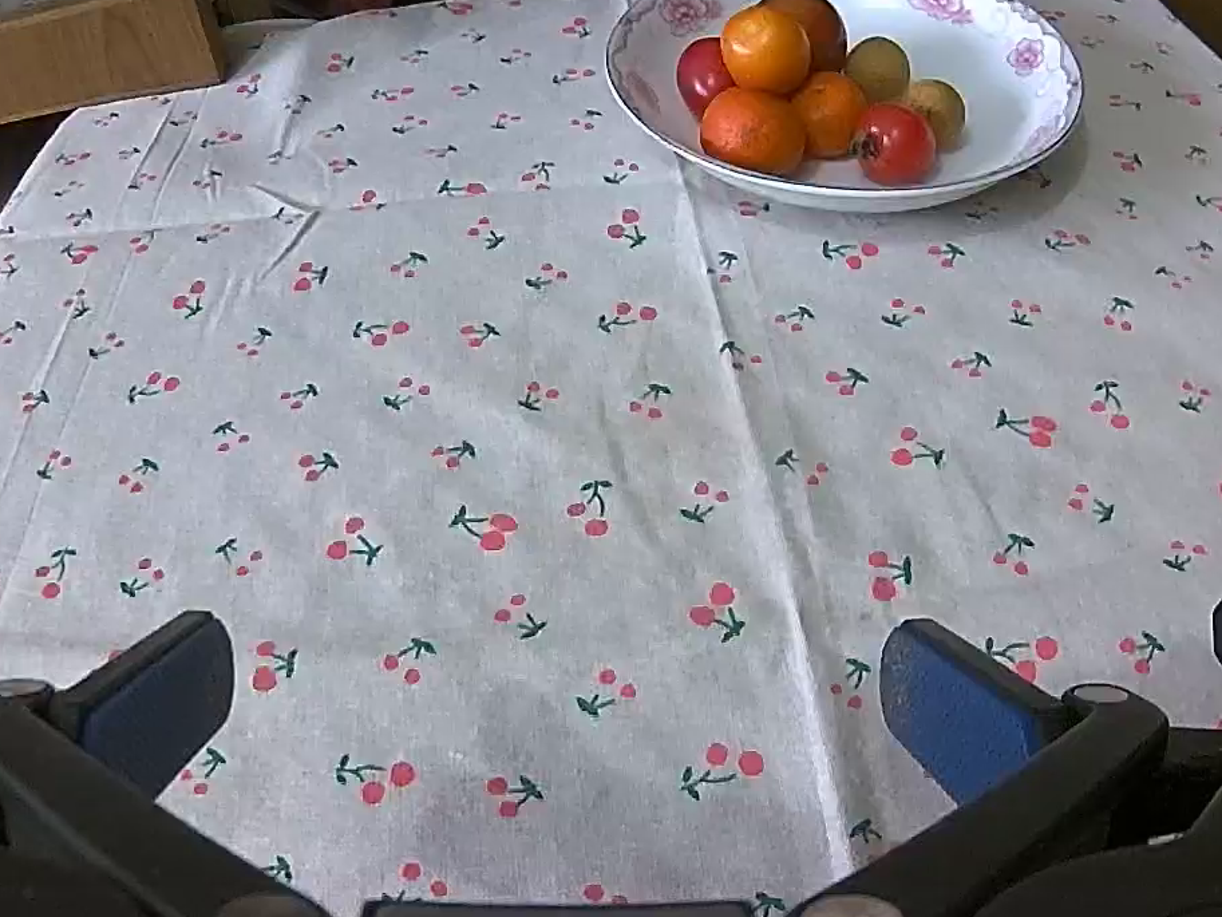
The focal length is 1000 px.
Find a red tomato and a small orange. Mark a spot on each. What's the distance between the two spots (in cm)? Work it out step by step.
Red tomato: at (893, 142), depth ~ 32.2 cm
Small orange: at (751, 130), depth ~ 32.4 cm
Difference across the image ~ 5.0 cm
Depth difference = 32.4 - 32.2 = 0.2 cm
Straight-line distance = sqrt(difference across the image**2 + depth difference**2) = sqrt(5.0**2 + 0.2**2) = 5.0 cm
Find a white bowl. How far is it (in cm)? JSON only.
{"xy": [967, 34], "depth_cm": 38.4}
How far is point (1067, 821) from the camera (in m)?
0.071
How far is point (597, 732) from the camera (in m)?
0.227
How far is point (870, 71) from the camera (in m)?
0.357
